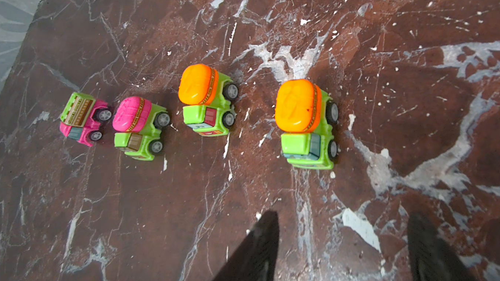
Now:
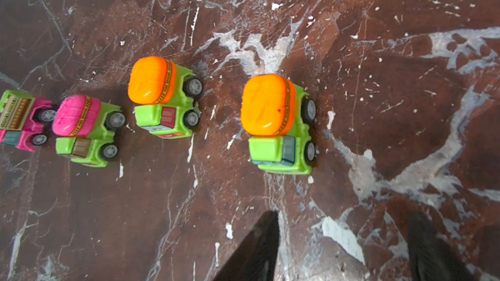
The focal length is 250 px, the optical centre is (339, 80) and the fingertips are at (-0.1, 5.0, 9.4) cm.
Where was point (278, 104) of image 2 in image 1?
[307, 104]
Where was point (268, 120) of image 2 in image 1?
[299, 118]
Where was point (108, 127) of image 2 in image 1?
[156, 125]
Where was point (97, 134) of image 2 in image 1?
[147, 131]
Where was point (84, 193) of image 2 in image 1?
[132, 184]
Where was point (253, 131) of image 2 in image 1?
[286, 127]
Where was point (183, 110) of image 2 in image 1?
[222, 111]
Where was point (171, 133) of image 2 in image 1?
[211, 131]
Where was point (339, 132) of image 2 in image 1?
[358, 133]
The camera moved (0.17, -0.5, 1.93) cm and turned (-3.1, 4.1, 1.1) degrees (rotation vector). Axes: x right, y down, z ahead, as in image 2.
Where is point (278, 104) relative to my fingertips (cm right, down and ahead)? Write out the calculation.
In image 1: (307, 104)
Lens distortion: small, but non-square pixels can throw off triangulation
Depth ~ 12.2 cm
Right of the camera = (x - centre x) * depth / focal length = (278 - 339) * 12.2 / 250 = -3.0 cm
Down from the camera = (y - centre y) * depth / focal length = (104 - 80) * 12.2 / 250 = 1.2 cm
From the fingertips = (right, down, depth) - fingertips = (-3.0, 1.2, 12.2) - (-0.1, 5.0, 9.4) = (-2.9, -3.8, 2.8) cm
Between the fingers? no
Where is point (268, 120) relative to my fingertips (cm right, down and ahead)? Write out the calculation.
In image 1: (299, 118)
Lens distortion: small
Without the rotation = (299, 118) rotated by (3.1, -4.1, -1.1) degrees = (281, 106)
Disparity in y = 106 - 120 = -14 px
Pixels from centre = 106 - 80 = 26 px
Depth = (focal length * move down - pixels from centre * move ahead) / disparity = (250 * (-0.5) - 26 * 1.93) / (-14) = (-125 - 50.18) / (-14) = -175.18 / (-14) = 12.5 cm
Right of the camera = (x - centre x) * depth / focal length = (268 - 339) * 12.5 / 250 = -3.5 cm
Down from the camera = (y - centre y) * depth / focal length = (120 - 80) * 12.5 / 250 = 2.0 cm
From the fingertips = (right, down, depth) - fingertips = (-3.5, 2.0, 12.5) - (-0.1, 5.0, 9.4) = (-3.4, -3.0, 3.1) cm
Between the fingers? no
